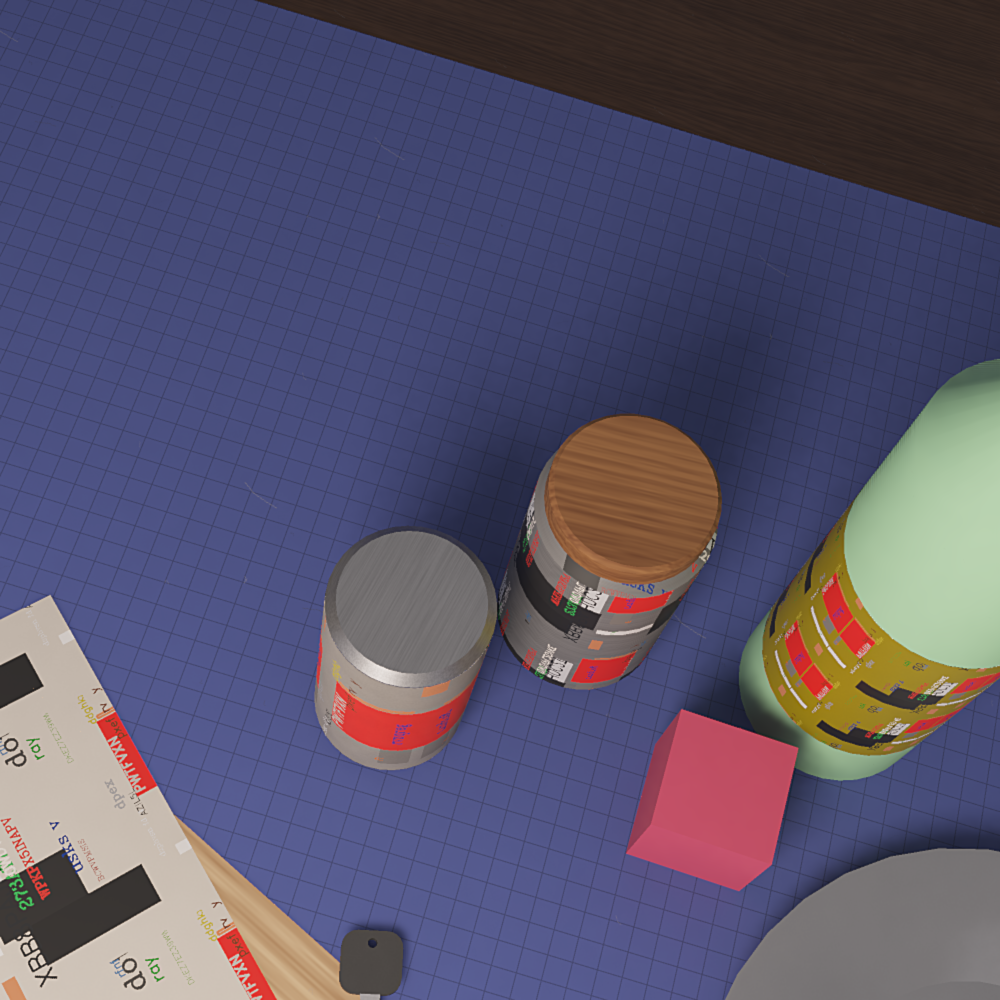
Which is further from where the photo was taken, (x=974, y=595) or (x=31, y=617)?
(x=31, y=617)

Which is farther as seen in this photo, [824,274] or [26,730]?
[824,274]

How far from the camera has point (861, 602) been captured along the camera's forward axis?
0.639 m

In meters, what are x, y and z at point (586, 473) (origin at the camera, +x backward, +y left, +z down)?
(-0.665, -0.033, -0.010)

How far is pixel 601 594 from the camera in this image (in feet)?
2.191

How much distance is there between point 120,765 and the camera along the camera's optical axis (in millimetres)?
733

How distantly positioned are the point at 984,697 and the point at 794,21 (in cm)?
119.6

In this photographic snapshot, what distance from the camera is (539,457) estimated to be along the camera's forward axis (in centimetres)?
82.1

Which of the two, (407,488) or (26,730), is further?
(407,488)

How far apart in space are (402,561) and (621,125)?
0.351 m

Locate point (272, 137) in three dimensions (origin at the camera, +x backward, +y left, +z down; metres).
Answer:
(-0.877, 0.116, -0.185)

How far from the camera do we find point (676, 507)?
0.664 m

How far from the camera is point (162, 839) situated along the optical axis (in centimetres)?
72.2

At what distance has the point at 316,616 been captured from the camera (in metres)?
0.773

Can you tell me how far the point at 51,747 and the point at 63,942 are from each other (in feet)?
0.271

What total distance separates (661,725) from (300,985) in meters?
0.195

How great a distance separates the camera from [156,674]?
0.752 m
